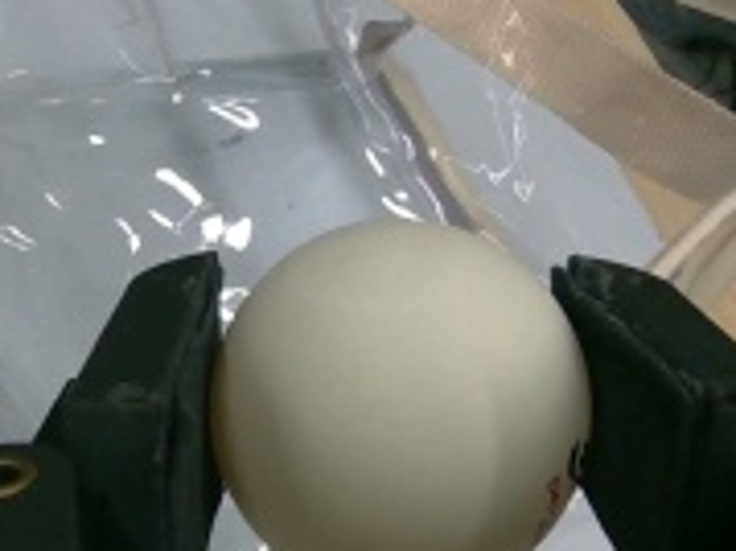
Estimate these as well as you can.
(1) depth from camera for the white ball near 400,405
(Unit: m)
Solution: 0.083
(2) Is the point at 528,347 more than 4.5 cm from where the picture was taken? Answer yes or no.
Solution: yes
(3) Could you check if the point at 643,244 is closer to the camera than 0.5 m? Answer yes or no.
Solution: yes
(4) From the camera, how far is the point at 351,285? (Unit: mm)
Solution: 90
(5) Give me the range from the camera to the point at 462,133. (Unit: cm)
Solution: 41.3
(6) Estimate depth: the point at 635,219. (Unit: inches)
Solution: 17.0
